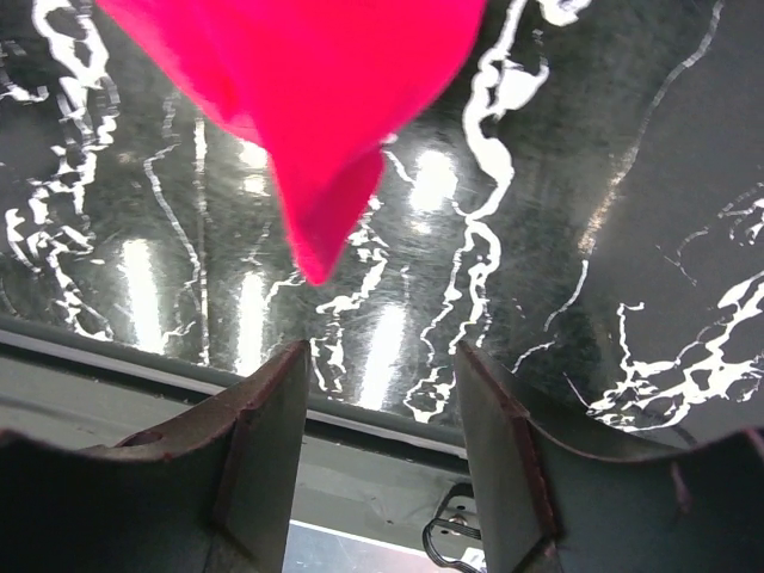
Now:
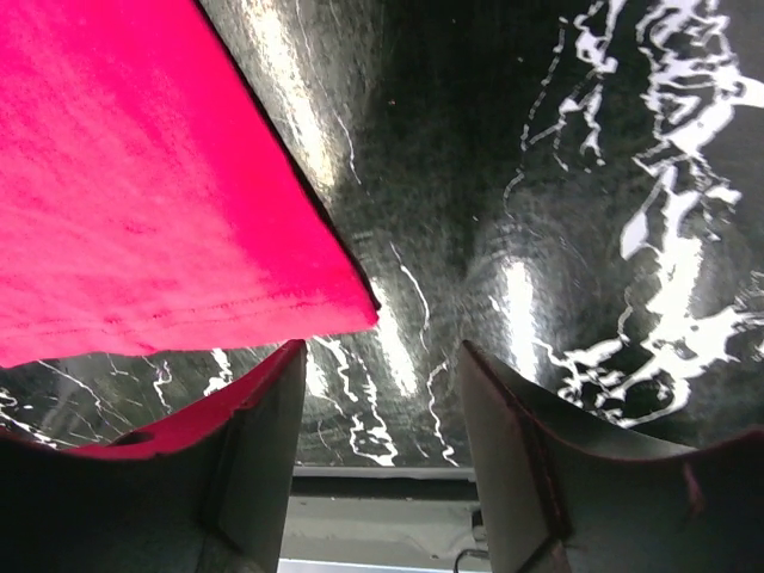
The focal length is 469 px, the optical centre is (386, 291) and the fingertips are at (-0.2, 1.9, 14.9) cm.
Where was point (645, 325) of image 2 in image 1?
[696, 357]
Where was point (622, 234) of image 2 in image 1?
[729, 291]
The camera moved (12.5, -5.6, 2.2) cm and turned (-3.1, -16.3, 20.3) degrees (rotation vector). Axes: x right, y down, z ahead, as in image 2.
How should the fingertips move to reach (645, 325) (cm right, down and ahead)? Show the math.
Match in image 1: (696, 357)
Lens distortion: small
Without the rotation = (696, 357) rotated by (3.1, 16.3, -20.3) degrees = (938, 175)
Shift in x = 938 - 645 = 293 px
Pixels from centre = 938 - 386 = 552 px
Depth = (focal length × move right - pixels from centre × move ahead) / shift = (469 × 12.5 - 552 × 2.2) / 293 = (5862.5 - 1214.4) / 293 = 4648.1 / 293 = 15.9 cm
Right of the camera = (x - centre x) × depth / focal length = (645 - 386) × 15.9 / 469 = 8.8 cm
Down from the camera = (y - centre y) × depth / focal length = (325 - 291) × 15.9 / 469 = 1.2 cm
From the fingertips = (right, down, depth) - fingertips = (8.8, 1.2, 15.9) - (-0.2, 1.9, 14.9) = (9.0, -0.7, 1.0) cm
Between the fingers? no
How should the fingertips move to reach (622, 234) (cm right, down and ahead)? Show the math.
Match in image 1: (729, 291)
Lens distortion: small
Without the rotation = (729, 291) rotated by (3.1, 16.3, -20.3) degrees = (962, 75)
Shift in x = 962 - 622 = 340 px
Pixels from centre = 962 - 386 = 576 px
Depth = (focal length × move right - pixels from centre × move ahead) / shift = (469 × 12.5 - 576 × 2.2) / 340 = (5862.5 - 1267.2) / 340 = 4595.3 / 340 = 13.5 cm
Right of the camera = (x - centre x) × depth / focal length = (622 - 386) × 13.5 / 469 = 6.8 cm
Down from the camera = (y - centre y) × depth / focal length = (234 - 291) × 13.5 / 469 = -1.6 cm
From the fingertips = (right, down, depth) - fingertips = (6.8, -1.6, 13.5) - (-0.2, 1.9, 14.9) = (7.0, -3.5, -1.4) cm
Between the fingers? no
